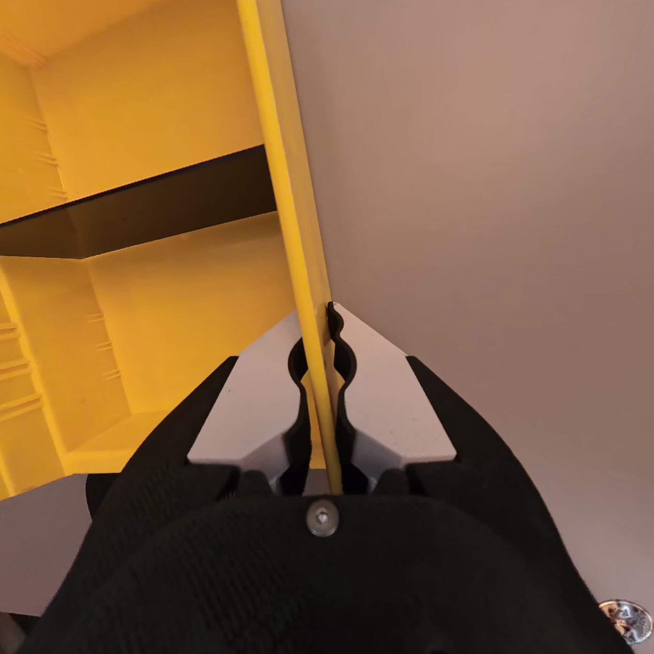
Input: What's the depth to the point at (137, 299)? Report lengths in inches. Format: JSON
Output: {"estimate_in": 8.0}
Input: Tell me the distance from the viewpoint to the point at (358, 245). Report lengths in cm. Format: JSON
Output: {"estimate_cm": 17.3}
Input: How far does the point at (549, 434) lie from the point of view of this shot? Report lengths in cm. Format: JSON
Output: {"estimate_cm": 17.1}
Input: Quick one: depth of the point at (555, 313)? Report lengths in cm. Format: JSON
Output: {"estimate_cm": 15.9}
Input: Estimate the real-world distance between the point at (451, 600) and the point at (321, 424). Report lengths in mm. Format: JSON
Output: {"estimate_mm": 68}
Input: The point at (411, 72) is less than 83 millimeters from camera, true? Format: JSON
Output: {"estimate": false}
